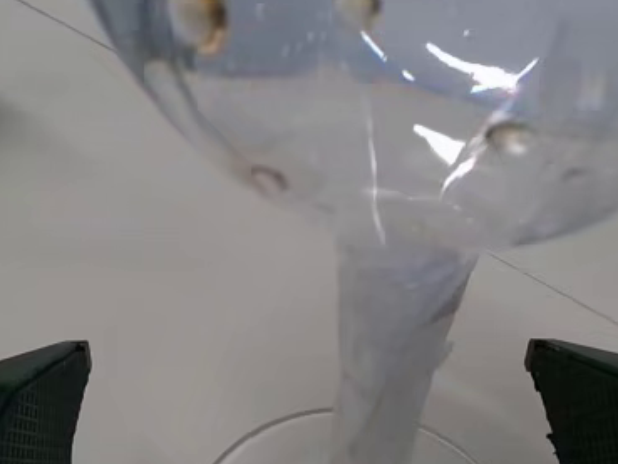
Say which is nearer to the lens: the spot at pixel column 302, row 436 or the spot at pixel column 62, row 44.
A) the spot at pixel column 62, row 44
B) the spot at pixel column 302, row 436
B)
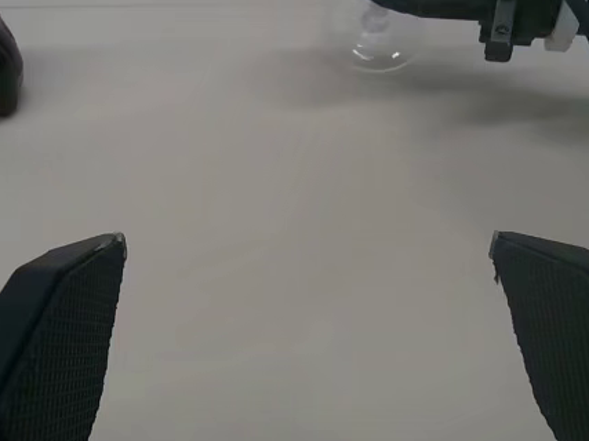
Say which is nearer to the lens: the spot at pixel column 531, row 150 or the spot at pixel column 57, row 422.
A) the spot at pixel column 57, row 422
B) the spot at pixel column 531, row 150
A)
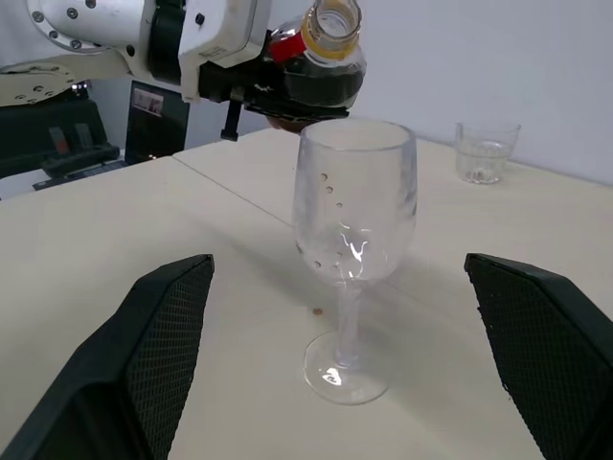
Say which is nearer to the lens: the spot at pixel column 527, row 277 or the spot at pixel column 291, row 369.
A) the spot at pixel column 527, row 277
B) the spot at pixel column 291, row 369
A)
